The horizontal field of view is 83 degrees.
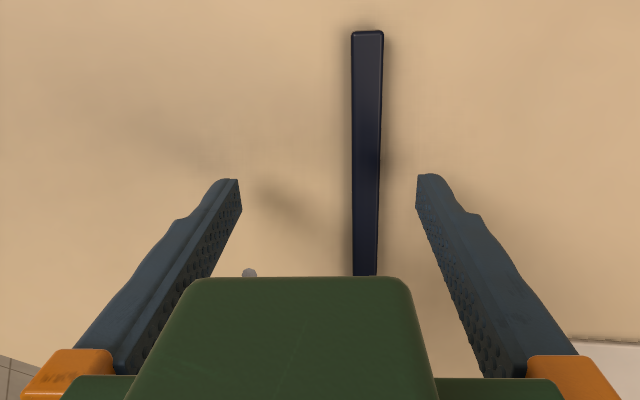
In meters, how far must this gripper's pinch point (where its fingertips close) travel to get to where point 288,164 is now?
0.04

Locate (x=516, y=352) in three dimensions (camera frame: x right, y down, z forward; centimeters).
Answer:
(4.1, 3.2, 7.6)

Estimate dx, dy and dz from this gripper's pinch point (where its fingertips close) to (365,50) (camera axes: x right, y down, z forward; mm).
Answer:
(16, -60, -14)

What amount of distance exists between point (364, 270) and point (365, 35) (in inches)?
4.79

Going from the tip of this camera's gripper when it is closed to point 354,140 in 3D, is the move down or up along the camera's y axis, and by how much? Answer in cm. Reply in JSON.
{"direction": "up", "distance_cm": 2.5}

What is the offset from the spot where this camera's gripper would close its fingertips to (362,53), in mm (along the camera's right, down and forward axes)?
(15, -59, -13)

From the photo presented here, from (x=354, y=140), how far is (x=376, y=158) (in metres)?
0.01

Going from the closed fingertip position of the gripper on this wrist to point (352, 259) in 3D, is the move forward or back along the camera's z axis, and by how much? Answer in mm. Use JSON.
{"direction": "forward", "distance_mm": 37}

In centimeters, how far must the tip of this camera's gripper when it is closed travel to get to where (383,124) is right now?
4.6

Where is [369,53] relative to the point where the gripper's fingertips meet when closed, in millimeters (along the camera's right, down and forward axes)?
(18, -59, -14)

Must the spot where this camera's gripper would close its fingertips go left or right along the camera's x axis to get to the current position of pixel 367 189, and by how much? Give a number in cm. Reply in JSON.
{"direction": "right", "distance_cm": 2.1}

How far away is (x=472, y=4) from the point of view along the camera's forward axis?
155mm

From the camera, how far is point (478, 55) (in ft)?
0.54

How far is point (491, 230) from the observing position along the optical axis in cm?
20.5

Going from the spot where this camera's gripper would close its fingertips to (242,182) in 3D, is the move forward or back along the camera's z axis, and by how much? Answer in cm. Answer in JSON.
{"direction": "forward", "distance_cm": 3.0}

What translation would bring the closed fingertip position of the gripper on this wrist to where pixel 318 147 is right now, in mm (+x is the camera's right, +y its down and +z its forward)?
(-4, -24, 19)

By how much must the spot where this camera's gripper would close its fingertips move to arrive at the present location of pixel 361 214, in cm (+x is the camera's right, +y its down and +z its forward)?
(1.8, 1.1, 2.2)

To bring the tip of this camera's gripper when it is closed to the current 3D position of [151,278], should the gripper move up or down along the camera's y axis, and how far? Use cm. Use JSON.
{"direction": "down", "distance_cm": 2.5}

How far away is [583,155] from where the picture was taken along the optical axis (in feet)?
0.60
